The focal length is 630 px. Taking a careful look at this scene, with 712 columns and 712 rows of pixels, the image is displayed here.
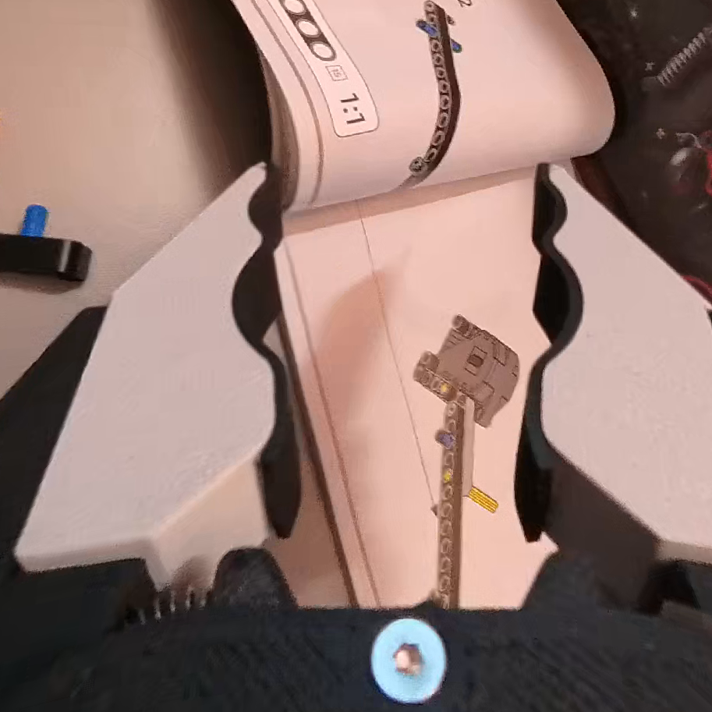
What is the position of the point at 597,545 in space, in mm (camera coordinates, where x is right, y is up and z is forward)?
(26, -19, 72)

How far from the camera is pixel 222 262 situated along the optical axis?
0.329 ft

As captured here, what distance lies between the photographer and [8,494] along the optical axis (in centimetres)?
7.3

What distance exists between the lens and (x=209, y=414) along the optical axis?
7.9cm

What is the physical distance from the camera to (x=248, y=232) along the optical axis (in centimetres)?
10.6

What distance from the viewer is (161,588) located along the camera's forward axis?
2.86 inches

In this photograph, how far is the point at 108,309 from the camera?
0.306 ft

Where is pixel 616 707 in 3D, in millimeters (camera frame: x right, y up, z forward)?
(20, -25, 52)

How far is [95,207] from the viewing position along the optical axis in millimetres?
168

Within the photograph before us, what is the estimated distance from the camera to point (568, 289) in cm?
9.5

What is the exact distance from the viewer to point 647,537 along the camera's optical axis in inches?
2.59
